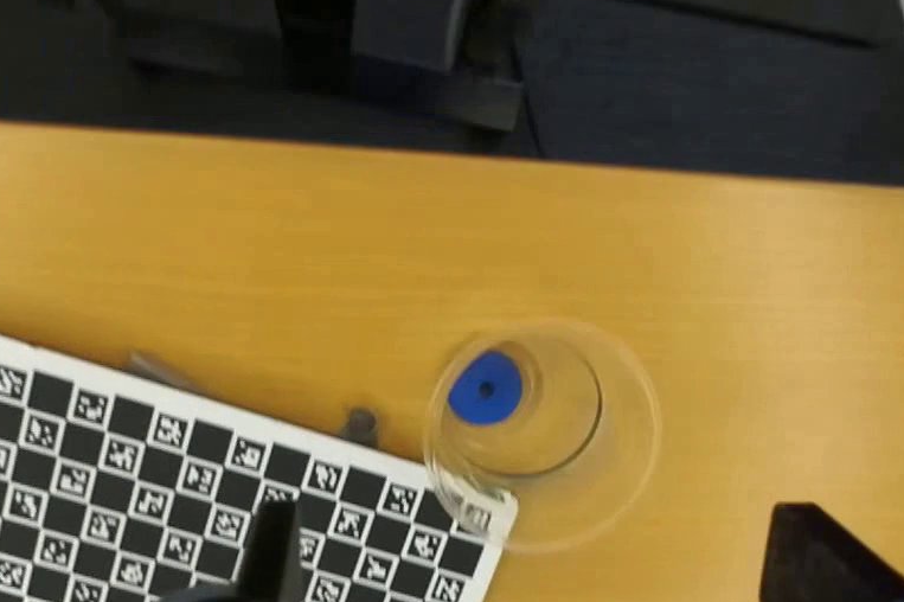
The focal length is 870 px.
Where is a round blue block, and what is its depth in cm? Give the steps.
Position in the image: (487, 388)
Endpoints: (461, 419), (516, 363)
Span in pixels = √((516 − 461)² + (419 − 363)²) = 78 px
Actual span ≈ 3.9 cm
Distance = focal length × actual span ÷ span in pixels = 870 × 3.9 ÷ 78 = 43.5 cm
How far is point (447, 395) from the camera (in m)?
0.442
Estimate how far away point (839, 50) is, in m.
1.359
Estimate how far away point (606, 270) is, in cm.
43.2
